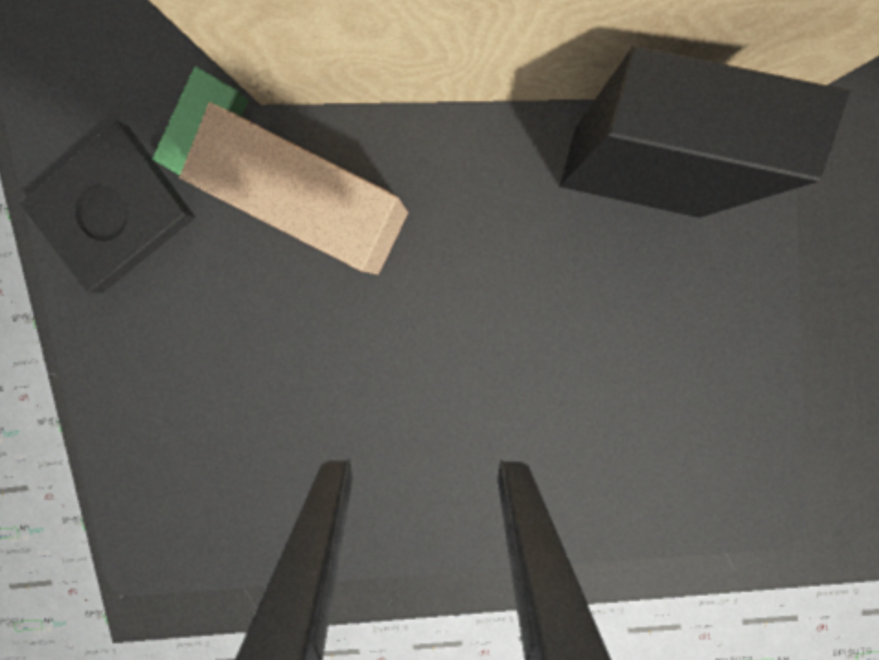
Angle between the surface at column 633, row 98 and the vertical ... 90 deg
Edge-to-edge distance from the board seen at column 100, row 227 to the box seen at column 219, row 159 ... 0.8 inches
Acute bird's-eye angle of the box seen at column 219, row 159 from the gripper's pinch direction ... 26 deg
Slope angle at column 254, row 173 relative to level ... 0 deg
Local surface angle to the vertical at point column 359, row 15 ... 0 deg
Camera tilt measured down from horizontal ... 84 deg
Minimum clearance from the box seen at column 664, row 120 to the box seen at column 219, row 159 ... 3.1 inches
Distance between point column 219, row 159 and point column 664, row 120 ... 7.1 inches
